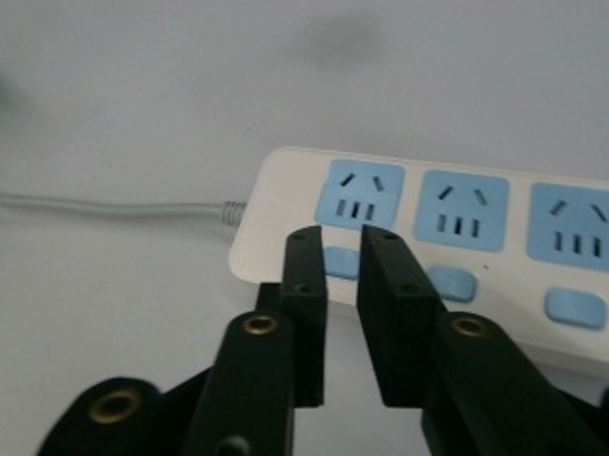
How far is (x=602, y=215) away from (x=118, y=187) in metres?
0.247

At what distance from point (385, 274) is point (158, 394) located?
48 mm

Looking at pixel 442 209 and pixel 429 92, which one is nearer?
pixel 442 209

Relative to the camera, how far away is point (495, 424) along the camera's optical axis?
0.170 feet

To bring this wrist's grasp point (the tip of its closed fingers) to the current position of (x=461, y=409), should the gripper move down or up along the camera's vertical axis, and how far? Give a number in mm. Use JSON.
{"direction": "down", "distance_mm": 19}

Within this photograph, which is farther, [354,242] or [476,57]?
[476,57]

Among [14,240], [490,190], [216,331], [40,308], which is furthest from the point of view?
[14,240]

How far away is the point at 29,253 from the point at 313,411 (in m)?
0.193

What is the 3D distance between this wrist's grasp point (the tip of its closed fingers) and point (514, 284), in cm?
8.1

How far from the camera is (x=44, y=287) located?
231 millimetres

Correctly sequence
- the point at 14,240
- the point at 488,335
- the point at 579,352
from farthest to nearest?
1. the point at 14,240
2. the point at 579,352
3. the point at 488,335

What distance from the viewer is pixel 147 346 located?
20.2 cm

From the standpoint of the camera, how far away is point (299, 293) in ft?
0.263

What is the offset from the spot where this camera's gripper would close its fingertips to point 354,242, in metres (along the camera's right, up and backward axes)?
(0.014, 0.001, -0.059)

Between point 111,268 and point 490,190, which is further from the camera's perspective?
point 111,268

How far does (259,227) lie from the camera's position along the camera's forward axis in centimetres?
18.4

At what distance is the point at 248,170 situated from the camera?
23.6cm

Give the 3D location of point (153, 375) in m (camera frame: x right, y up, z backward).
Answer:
(-0.072, -0.070, -0.195)

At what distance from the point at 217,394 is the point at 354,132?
195 mm

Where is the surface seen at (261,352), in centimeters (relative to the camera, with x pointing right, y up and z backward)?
(-0.7, -2.0, -6.7)

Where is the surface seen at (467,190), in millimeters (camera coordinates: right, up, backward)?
(67, 15, -171)

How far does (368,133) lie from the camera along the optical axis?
0.229 meters

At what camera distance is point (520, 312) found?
147 millimetres

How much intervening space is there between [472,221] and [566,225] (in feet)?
0.108

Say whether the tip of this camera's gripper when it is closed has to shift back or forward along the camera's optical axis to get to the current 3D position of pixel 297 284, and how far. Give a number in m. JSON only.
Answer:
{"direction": "back", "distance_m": 0.029}

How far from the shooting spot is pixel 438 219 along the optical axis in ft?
0.552

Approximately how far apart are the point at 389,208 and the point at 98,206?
0.569 ft
